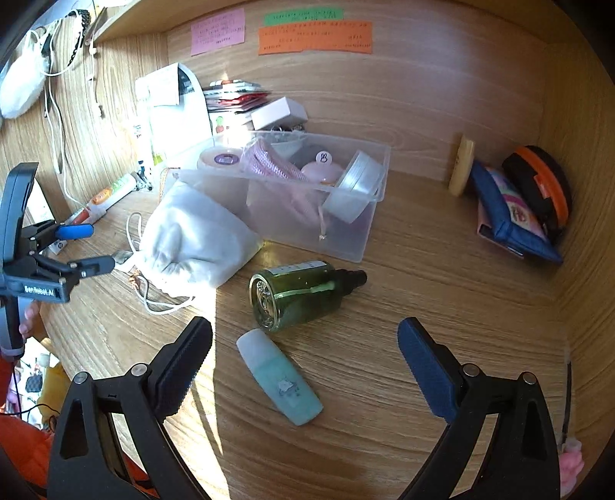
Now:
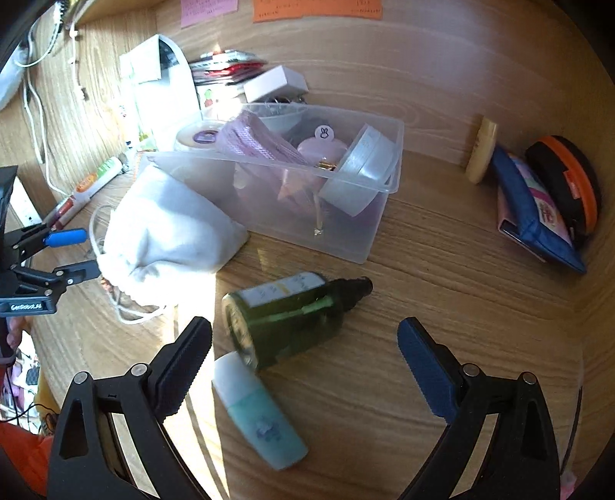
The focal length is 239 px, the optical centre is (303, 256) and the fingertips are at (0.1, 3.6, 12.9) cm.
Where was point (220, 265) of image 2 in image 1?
[241, 265]
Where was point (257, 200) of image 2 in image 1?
[271, 213]
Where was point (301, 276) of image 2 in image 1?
[311, 262]
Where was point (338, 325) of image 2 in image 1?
[340, 303]
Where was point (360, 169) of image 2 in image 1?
[354, 185]
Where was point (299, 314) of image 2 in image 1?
[309, 292]
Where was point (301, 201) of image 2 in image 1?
[307, 213]
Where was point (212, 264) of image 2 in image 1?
[235, 263]
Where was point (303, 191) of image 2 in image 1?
[309, 204]
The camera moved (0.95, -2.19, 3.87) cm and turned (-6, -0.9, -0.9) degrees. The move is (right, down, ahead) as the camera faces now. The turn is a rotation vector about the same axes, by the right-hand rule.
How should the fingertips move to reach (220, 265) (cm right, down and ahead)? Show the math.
In image 1: (241, 265)
Lens distortion: small
With the camera's turn undone = (241, 265) rotated by (6, 0.9, 0.9) degrees = (245, 239)
Shift in y = 239 - 265 = -26 px
Pixels from centre = 239 - 256 = -17 px
Depth = (focal length * move down - pixels from centre * move ahead) / shift = (239 * (-2.19) - (-17) * 3.87) / (-26) = (-523.41 - (-65.79)) / (-26) = -457.62 / (-26) = 17.6 cm
Right of the camera ~ -6.5 cm
Down from the camera ~ 0.7 cm
Offset = (right, down, depth) - fingertips = (-6.5, 0.7, 17.6) - (0.1, 3.6, 12.9) = (-6.6, -2.9, 4.7) cm
Would closing now pinch that exact spot? no
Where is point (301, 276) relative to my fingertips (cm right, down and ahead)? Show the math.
In image 1: (311, 262)
Lens distortion: small
With the camera's turn undone = (311, 262) rotated by (6, 0.9, 0.9) degrees = (315, 237)
Shift in y = 237 - 276 = -39 px
Pixels from centre = 237 - 256 = -19 px
Depth = (focal length * move down - pixels from centre * move ahead) / shift = (239 * (-2.19) - (-19) * 3.87) / (-39) = (-523.41 - (-73.53)) / (-39) = -449.88 / (-39) = 11.5 cm
Right of the camera = (x - centre x) * depth / focal length = (301 - 303) * 11.5 / 239 = -0.1 cm
Down from the camera = (y - centre y) * depth / focal length = (276 - 256) * 11.5 / 239 = 1.0 cm
Offset = (right, down, depth) - fingertips = (-0.1, 1.0, 11.5) - (0.1, 3.6, 12.9) = (-0.2, -2.6, -1.4) cm
Would closing now pinch that exact spot? no
